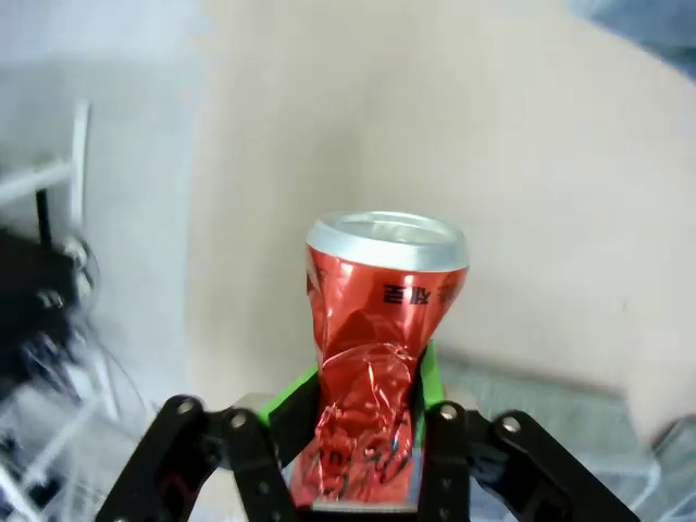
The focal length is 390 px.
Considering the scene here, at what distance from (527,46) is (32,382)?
7.960ft

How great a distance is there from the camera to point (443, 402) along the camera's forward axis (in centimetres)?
10.9

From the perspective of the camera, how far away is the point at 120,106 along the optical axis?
1086 mm

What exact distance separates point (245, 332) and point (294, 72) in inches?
7.21

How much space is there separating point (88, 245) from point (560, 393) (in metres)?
1.617

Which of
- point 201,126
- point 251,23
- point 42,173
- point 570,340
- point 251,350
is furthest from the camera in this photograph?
point 42,173

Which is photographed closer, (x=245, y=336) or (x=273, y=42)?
(x=273, y=42)

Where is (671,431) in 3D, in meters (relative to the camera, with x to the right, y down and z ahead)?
(0.321, 0.166, 0.279)

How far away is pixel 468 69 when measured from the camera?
0.192 meters

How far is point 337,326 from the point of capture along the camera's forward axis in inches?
4.63

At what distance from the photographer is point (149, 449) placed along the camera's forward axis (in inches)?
3.52

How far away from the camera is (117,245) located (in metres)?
1.300

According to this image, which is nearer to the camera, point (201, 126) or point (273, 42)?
point (273, 42)

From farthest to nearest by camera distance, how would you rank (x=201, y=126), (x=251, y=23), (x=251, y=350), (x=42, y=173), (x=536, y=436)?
(x=42, y=173) → (x=251, y=350) → (x=201, y=126) → (x=251, y=23) → (x=536, y=436)

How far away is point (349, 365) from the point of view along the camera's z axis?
0.119 m

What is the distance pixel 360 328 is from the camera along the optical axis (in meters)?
0.116

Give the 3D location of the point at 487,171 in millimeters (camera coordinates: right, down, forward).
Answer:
(77, -54, 215)

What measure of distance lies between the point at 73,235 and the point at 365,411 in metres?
1.608

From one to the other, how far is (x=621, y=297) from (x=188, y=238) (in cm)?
30.6

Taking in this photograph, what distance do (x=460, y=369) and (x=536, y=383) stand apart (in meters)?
0.064

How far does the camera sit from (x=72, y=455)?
6.573ft

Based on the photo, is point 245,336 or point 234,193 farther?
point 245,336

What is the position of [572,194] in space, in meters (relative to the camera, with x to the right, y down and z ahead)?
(0.132, -0.044, 0.212)
